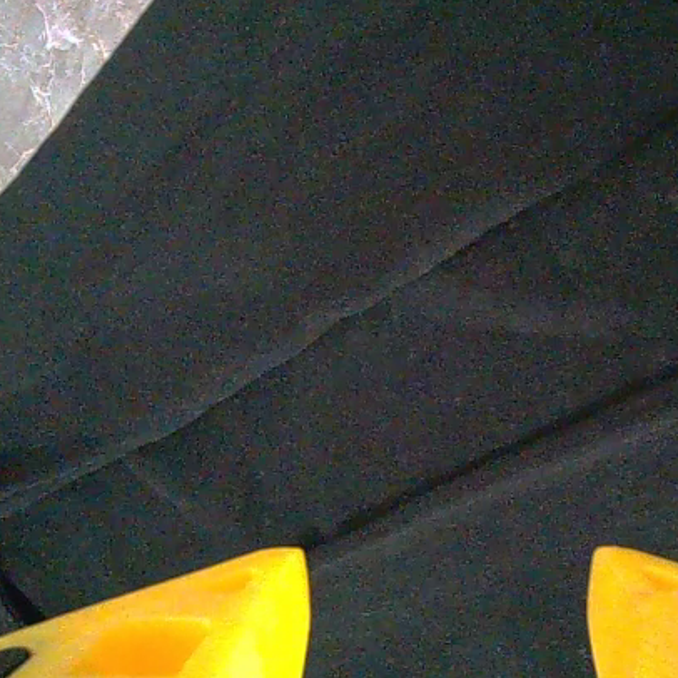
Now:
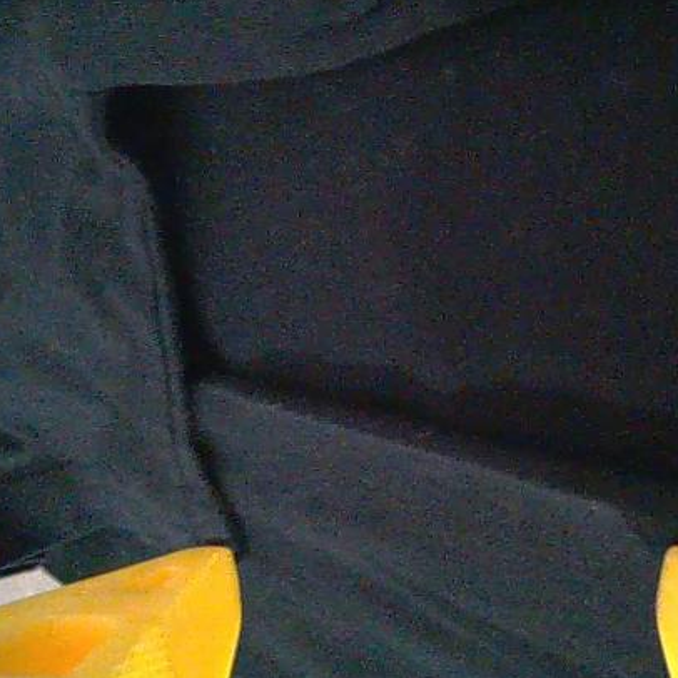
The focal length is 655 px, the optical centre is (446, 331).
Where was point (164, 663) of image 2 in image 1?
on the gripper
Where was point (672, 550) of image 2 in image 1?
on the gripper
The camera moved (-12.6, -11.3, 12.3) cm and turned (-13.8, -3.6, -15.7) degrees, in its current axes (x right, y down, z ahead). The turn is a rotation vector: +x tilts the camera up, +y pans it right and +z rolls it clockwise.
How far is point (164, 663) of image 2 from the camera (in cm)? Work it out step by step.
Same point in image 1: it moves with the camera, so can't triangulate
Depth ~ 7.2 cm
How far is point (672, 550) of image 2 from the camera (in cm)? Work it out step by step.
Same point in image 1: it moves with the camera, so can't triangulate
Depth ~ 8.9 cm
